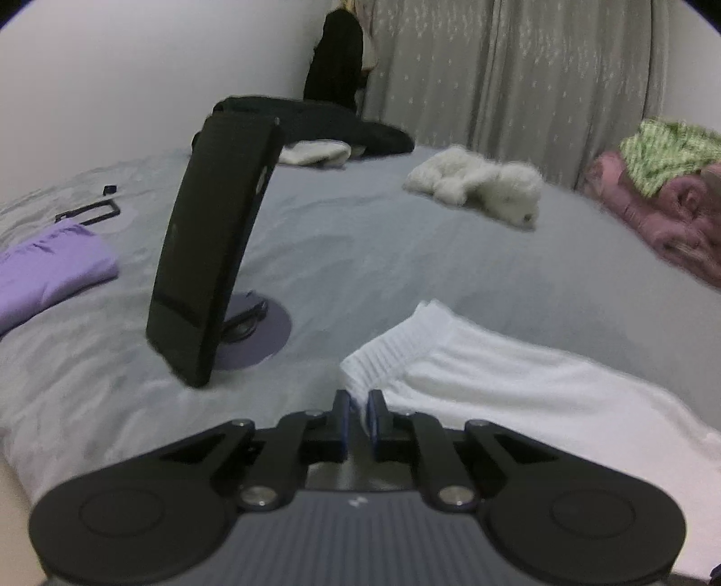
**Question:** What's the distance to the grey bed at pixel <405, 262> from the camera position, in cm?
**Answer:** ~34.4 centimeters

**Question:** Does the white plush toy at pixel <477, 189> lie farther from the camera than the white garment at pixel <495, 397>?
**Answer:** yes

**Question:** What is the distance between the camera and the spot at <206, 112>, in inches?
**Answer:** ~57.7 inches

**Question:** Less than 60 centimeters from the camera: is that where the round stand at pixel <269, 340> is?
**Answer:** yes

